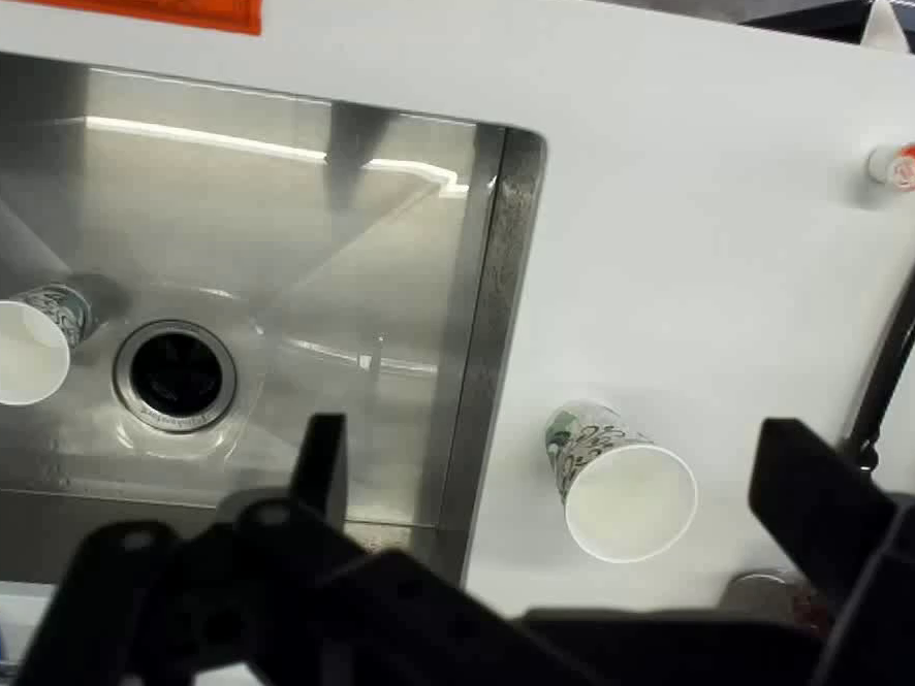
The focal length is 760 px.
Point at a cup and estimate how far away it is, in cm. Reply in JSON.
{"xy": [625, 480], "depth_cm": 50.0}
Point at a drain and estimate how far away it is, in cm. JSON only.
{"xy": [175, 373], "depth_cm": 73.4}
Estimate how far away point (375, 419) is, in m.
0.764
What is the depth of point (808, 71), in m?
0.522
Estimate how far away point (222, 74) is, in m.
0.505
